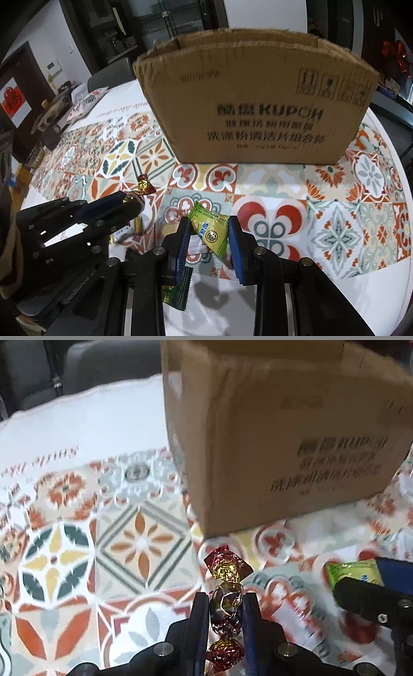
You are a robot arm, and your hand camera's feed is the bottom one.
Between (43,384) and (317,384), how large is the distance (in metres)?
1.581

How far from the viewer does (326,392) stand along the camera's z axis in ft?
0.457

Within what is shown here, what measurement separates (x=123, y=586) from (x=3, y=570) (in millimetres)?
150

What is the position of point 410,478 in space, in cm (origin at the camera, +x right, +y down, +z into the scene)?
(31.0, -5.5, 30.5)

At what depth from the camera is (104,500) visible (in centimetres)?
26.8

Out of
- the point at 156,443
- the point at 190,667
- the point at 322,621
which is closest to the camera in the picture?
the point at 190,667

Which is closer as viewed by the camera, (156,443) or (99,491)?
(99,491)

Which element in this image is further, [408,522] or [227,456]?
[408,522]

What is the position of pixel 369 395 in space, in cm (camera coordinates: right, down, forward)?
(11.4, -8.5, 14.7)

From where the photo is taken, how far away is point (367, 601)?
10.4cm

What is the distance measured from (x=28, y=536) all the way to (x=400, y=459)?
16.50 inches

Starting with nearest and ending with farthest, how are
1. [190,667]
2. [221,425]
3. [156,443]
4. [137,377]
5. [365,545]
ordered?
[190,667]
[221,425]
[365,545]
[156,443]
[137,377]

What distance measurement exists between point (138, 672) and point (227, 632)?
0.060 m

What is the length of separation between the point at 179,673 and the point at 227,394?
127 millimetres

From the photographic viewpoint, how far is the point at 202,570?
0.694 feet

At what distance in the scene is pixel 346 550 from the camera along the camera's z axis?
0.728ft

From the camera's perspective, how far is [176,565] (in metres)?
0.215

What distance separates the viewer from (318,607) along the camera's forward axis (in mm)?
185

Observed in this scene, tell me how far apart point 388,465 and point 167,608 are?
0.850ft

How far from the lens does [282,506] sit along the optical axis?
8.77 inches

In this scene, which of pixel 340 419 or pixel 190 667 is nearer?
pixel 190 667

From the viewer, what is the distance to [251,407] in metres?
0.137

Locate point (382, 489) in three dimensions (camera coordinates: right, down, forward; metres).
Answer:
(0.216, -0.028, 0.266)
